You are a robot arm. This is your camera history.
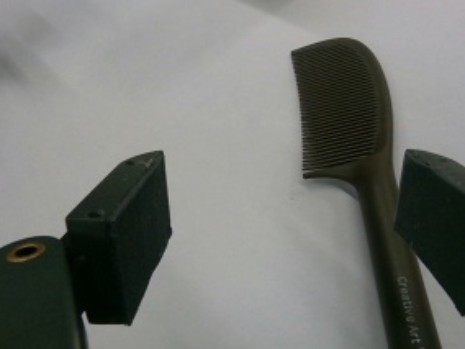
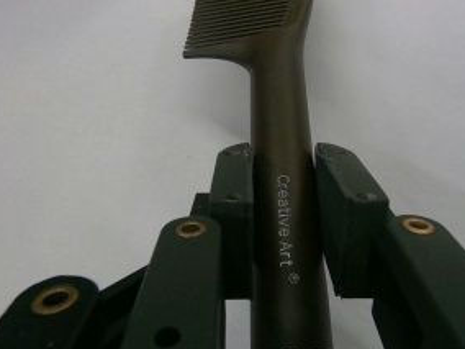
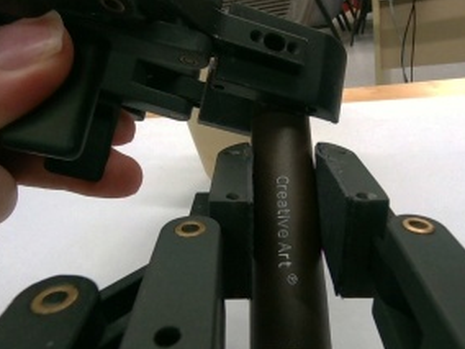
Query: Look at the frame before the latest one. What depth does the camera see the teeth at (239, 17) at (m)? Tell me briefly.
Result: Somewhere near 0.141 metres.
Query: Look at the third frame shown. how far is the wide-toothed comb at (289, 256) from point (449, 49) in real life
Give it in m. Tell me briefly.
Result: 1.979 metres or so.
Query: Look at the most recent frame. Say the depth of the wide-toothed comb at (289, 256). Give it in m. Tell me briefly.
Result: It's about 0.084 metres away.
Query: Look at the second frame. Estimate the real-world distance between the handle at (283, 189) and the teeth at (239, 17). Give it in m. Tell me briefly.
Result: Just about 0.081 metres.
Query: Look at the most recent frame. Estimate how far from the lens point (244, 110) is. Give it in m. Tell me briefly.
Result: Roughly 0.133 metres from the viewpoint.
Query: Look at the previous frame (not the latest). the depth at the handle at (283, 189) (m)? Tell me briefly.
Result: It's roughly 0.095 metres from the lens.
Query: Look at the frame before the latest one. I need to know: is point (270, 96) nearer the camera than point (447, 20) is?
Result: Yes
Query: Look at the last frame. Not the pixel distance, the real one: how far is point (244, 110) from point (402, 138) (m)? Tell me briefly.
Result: Roughly 0.231 metres.
